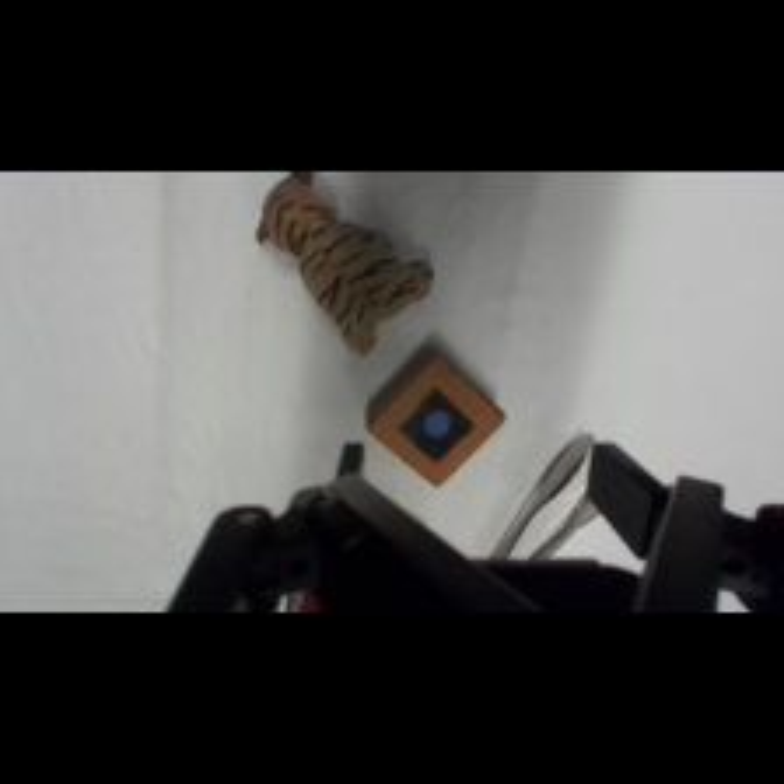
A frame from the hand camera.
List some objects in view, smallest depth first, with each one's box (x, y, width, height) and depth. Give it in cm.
tiger plush toy: [259, 172, 175, 182], 29.8 cm
orange box: [368, 350, 136, 136], 36.9 cm
silver metal tongs: [490, 434, 108, 126], 43.3 cm

